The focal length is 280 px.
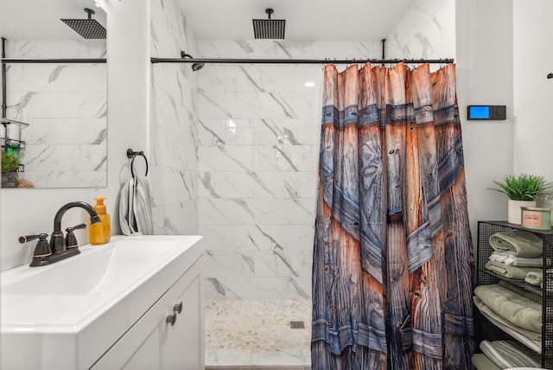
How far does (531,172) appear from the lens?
1.73 meters

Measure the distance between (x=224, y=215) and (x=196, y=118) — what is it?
3.46 ft

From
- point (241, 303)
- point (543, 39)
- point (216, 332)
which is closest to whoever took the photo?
point (543, 39)

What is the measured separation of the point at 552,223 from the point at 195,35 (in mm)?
3244

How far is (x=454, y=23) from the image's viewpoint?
1847 mm

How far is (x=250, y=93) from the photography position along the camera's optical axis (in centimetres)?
299

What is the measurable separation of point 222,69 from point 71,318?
284cm

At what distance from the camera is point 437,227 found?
1.71 metres

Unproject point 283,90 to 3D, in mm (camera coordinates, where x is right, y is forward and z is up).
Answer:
(77, 2984, 991)

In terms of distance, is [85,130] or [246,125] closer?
[85,130]

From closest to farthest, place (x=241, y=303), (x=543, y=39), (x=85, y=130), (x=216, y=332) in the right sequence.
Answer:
(x=85, y=130), (x=543, y=39), (x=216, y=332), (x=241, y=303)

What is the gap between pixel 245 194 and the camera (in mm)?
3000

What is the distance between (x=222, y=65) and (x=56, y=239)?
2.44 meters

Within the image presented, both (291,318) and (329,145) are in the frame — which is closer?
(329,145)

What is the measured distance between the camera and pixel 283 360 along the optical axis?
196 centimetres

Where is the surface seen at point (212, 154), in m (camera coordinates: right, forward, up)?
(-0.67, 3.00, 0.32)

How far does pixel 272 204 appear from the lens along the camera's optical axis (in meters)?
3.00

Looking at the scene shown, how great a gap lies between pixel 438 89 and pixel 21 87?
82.9 inches

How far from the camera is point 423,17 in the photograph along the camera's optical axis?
88.8 inches

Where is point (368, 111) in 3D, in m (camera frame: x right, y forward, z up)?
(0.56, 1.72, 0.44)

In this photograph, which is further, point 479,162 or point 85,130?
point 479,162

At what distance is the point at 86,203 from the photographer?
120cm

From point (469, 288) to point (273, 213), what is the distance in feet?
5.84
